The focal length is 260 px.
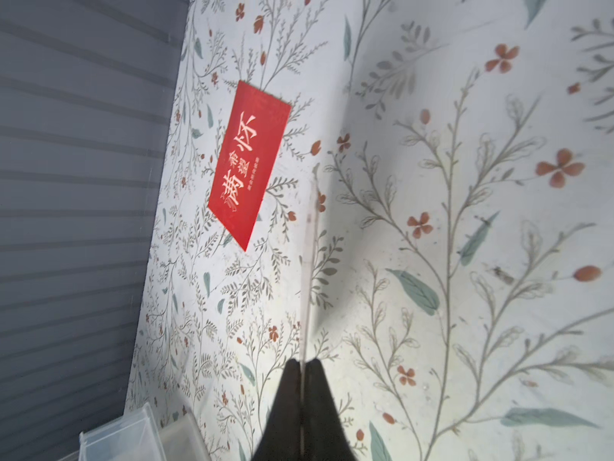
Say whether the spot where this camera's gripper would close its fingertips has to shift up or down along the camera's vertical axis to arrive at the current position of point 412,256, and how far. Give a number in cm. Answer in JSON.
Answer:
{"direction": "up", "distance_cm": 3.5}

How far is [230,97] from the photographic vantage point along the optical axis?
0.920 feet

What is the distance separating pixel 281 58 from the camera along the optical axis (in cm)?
22.5

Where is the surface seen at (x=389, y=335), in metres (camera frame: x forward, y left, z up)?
(0.168, -0.054, -0.063)

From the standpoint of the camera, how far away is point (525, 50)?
4.62 inches

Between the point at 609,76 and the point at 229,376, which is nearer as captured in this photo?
the point at 609,76

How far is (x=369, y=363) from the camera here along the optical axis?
17.9cm

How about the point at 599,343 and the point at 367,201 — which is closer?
the point at 599,343

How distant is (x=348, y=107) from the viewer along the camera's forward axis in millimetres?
181

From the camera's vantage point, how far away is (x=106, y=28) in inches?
12.97

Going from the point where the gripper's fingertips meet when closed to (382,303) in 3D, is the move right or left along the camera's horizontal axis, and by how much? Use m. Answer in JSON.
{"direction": "right", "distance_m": 0.049}

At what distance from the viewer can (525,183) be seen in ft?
0.392

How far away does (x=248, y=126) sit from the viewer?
258mm

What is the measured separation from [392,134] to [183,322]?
0.384m

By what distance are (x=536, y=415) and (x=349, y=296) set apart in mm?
107

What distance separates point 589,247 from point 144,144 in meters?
0.516

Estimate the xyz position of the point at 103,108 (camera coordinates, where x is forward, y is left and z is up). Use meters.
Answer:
(0.369, 0.294, 0.163)

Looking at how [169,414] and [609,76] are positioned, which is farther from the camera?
[169,414]

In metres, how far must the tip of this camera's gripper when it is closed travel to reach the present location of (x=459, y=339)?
0.094

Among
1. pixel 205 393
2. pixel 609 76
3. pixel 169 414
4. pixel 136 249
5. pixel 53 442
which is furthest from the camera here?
pixel 53 442

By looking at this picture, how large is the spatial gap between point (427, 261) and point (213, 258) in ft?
0.845

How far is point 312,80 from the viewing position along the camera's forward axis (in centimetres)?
20.3

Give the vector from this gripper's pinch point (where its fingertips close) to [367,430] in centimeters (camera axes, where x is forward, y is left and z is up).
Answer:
(8.6, -4.2, -8.1)

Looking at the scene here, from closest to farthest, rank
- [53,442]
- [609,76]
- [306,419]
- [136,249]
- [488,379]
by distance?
[306,419] < [609,76] < [488,379] < [136,249] < [53,442]

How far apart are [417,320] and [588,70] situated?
132 mm

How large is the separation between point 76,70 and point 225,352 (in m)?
0.388

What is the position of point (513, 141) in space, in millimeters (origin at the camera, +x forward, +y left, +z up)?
(122, -98, 40)
